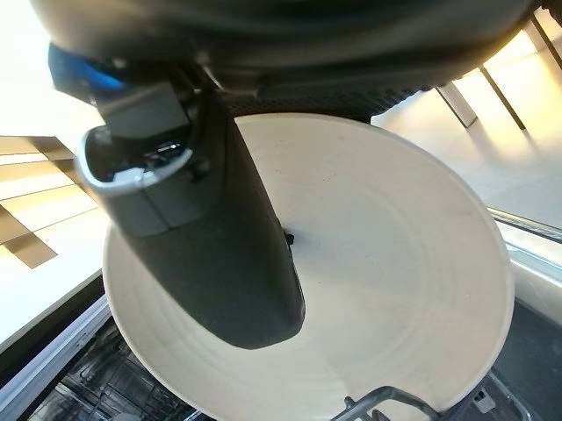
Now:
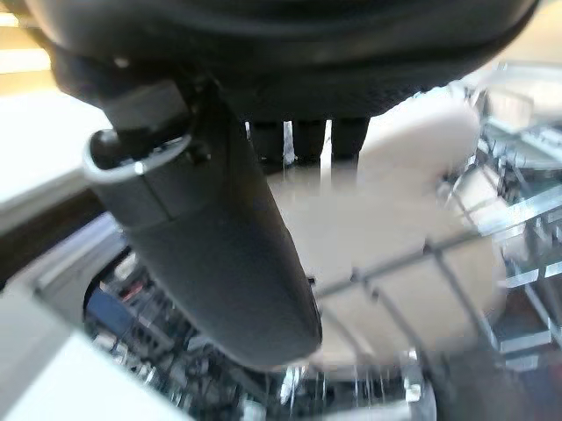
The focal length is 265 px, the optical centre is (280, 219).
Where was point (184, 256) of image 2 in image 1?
on the gripper
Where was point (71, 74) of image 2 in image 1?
on the gripper
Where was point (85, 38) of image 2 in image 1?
on the gripper
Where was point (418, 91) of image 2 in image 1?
on the gripper
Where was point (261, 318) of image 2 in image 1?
on the gripper
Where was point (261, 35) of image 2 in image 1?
on the gripper
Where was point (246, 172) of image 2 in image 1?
on the gripper
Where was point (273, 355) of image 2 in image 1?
moved
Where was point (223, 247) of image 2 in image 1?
on the gripper
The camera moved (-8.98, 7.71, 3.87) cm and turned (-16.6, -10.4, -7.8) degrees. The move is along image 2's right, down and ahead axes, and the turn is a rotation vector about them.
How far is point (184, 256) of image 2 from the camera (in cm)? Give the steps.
Match in image 1: it moves with the camera, so can't triangulate
Estimated depth ≈ 5.9 cm
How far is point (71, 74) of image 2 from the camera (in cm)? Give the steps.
Match in image 1: it moves with the camera, so can't triangulate
Estimated depth ≈ 4.7 cm
